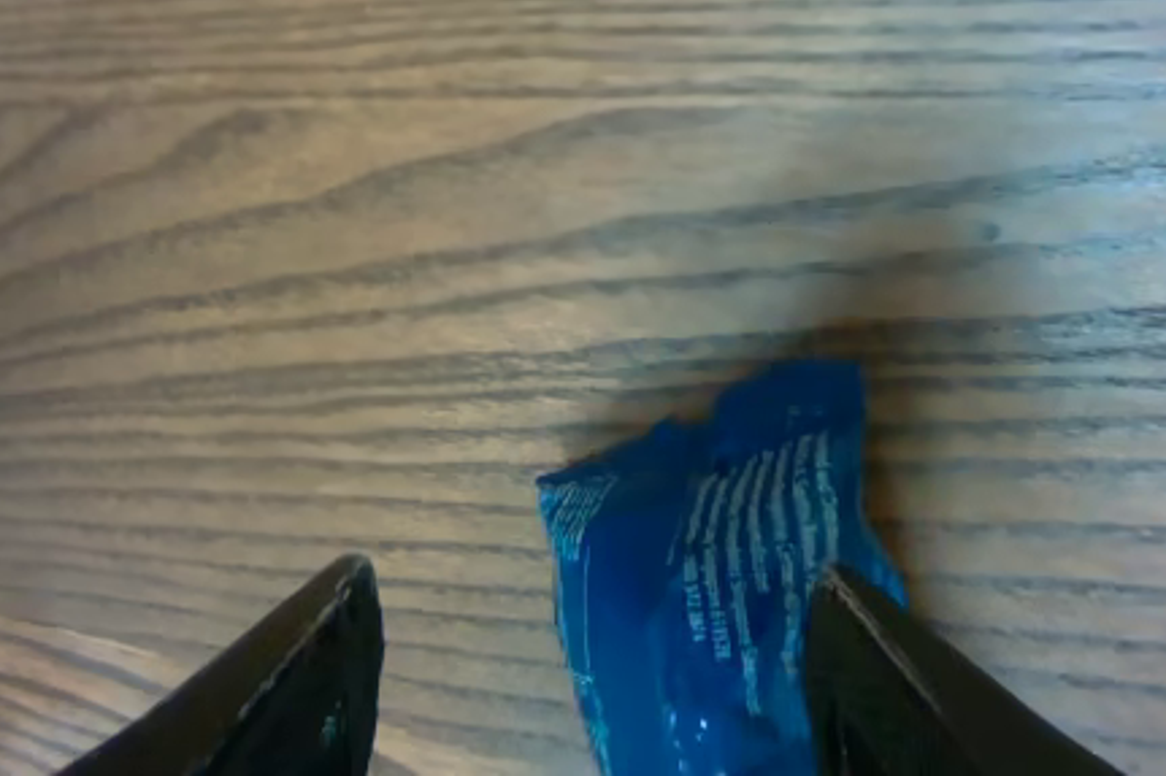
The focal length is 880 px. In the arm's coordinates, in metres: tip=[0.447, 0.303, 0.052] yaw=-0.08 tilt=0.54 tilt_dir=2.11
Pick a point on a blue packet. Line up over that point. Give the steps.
Blue packet: pixel (707, 517)
Spot straight below the gripper: (653, 538)
Error right in the picture ≈ 0.007 m
Error up in the picture ≈ 0.003 m
Picture right, in the arm's axes = (cos(yaw), sin(yaw)) = (cos(-0.08), sin(-0.08)) = (0.997, -0.080)
Picture up, in the arm's axes = (-sin(yaw), cos(yaw)) = (0.080, 0.997)
Move = error right · picture right + error up · picture up = 0.007 · (0.997, -0.080) + 0.003 · (0.080, 0.997) = (0.007, 0.002) m
Target = tip + move = (0.447, 0.303) + (0.007, 0.002) = (0.454, 0.305) m
Distance to move = √(0.007² + 0.002²) = 0.007 m
Lined up before the move (within 0.02 m)? 0.007 < 0.02, so yes
